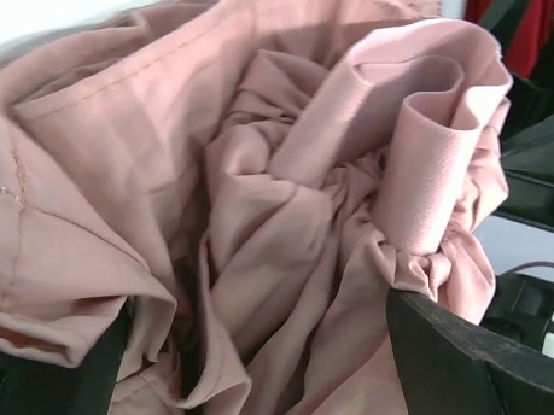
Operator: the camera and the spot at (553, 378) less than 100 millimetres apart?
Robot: yes
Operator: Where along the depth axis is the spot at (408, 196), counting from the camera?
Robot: 5.3 inches
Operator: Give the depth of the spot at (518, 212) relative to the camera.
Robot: 9.8 inches
